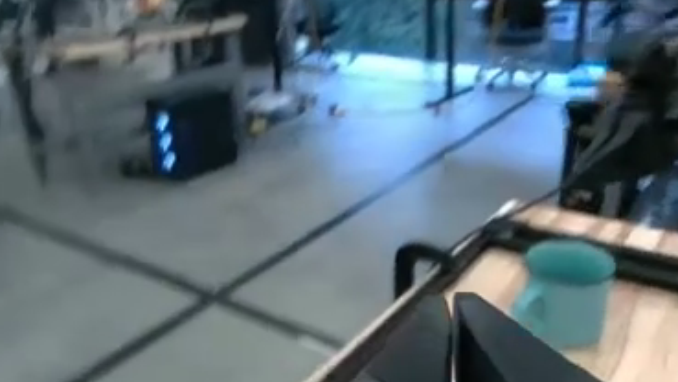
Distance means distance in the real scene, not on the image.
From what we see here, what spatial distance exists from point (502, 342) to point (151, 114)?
12.039 feet

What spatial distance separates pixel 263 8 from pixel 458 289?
4.29m

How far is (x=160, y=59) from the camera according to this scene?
4.12 m

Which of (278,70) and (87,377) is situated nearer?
(87,377)

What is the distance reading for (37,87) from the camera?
3777 mm

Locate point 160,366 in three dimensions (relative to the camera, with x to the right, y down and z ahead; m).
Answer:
(-0.601, 0.599, 2.057)

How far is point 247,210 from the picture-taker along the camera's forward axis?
127.45 inches

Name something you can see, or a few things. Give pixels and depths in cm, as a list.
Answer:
- teal mug (565, 292): 64.1 cm

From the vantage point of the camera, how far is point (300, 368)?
199.5 cm

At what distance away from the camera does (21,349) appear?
87.28 inches

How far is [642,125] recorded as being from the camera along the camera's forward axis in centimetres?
46.9

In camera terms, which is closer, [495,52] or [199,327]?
[199,327]

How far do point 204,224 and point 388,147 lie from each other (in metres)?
1.46

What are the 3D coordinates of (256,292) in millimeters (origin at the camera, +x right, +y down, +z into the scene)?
(-331, 418, 2456)

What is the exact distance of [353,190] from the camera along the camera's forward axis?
3.39 metres

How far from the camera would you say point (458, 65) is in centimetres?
529.5

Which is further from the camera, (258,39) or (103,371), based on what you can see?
(258,39)

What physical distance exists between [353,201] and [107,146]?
64.07 inches
